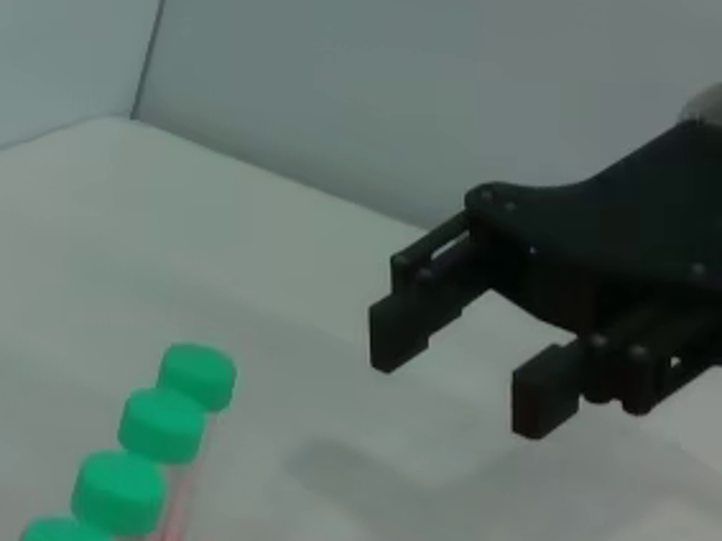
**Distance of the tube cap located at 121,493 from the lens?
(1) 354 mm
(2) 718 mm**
(1)

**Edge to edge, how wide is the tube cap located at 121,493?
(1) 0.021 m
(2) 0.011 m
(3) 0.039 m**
(1)

